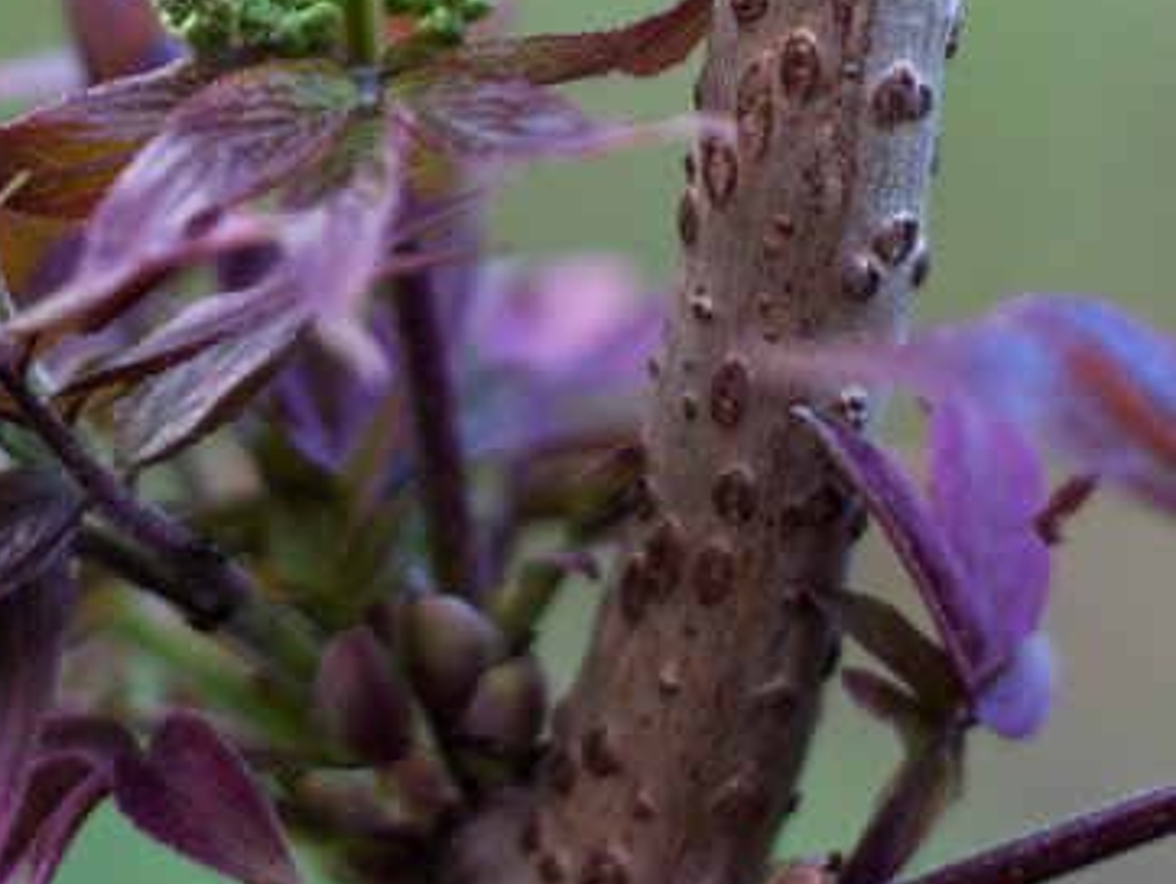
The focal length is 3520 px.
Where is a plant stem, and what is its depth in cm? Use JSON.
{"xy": [440, 443], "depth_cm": 27.4}
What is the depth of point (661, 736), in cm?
25.3
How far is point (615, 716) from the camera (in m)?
0.257
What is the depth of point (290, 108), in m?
0.228
